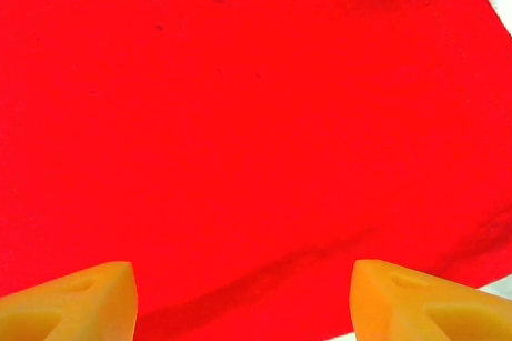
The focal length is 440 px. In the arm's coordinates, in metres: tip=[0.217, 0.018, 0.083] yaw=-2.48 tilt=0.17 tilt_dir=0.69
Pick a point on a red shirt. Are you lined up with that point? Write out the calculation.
Red shirt: at (162, 73)
Spot straight below the gripper: (274, 122)
Offset right in the picture ≈ -0.041 m
Offset up in the picture ≈ 0.017 m
Picture right, in the arm's axes = (cos(yaw), sin(yaw)) = (cos(-2.48), sin(-2.48)) = (-0.789, -0.614)
Picture up, in the arm's axes = (-sin(yaw), cos(yaw)) = (0.614, -0.789)
Move = offset right · picture right + offset up · picture up = -0.041 · (-0.789, -0.614) + 0.017 · (0.614, -0.789) = (0.043, 0.012) m
Target = tip + move = (0.217, 0.018) + (0.043, 0.012) = (0.260, 0.030) m
Length of the move = √(0.043² + 0.012²) = 0.045 m
Lined up (within 0.02 m)? 0.045 ≥ 0.02, so no
